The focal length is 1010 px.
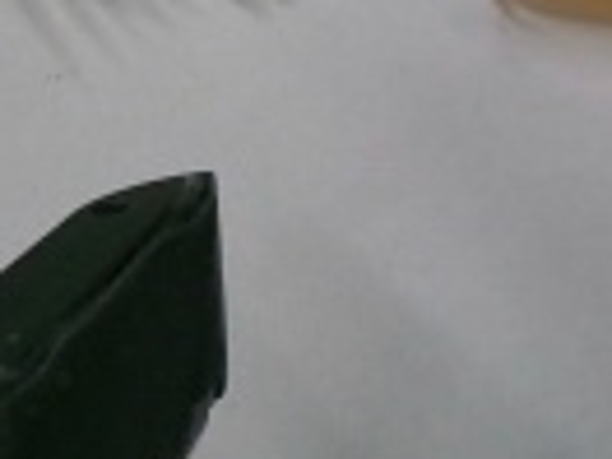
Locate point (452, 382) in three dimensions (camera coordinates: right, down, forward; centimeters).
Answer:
(2.0, 2.1, 13.8)

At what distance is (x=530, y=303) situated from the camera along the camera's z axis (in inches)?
5.59

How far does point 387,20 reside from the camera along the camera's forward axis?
0.177m

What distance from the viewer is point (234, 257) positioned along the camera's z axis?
156mm

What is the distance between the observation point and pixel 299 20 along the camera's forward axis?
18.1 centimetres

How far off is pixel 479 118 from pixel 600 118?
20 millimetres

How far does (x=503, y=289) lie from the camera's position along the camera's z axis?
144mm

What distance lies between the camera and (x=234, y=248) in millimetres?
157

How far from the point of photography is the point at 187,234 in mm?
86

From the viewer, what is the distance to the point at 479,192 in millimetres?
154

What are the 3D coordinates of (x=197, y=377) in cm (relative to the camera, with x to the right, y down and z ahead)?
(-0.8, 1.2, 9.0)

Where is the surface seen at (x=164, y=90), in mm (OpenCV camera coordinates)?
(-23, -24, 177)

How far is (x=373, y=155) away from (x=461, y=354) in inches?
1.48

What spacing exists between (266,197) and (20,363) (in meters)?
0.096

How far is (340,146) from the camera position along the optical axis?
0.538ft
